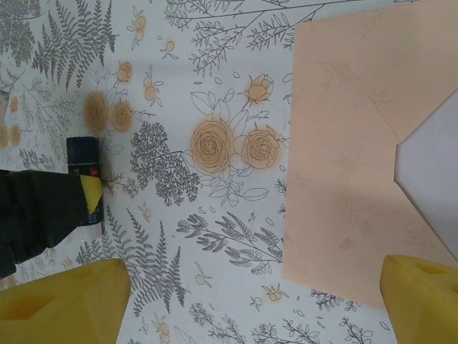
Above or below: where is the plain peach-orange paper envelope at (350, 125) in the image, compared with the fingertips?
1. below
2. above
2. above
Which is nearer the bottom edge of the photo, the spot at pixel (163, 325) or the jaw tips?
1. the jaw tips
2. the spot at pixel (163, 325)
2. the spot at pixel (163, 325)
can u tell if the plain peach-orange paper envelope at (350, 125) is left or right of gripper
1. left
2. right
2. right
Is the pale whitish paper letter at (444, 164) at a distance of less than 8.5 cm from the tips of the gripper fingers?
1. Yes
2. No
2. No
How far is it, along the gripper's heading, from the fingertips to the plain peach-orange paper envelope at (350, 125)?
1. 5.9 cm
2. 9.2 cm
2. 9.2 cm
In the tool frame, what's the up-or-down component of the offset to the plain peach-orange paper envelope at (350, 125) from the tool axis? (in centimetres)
1.6 cm up
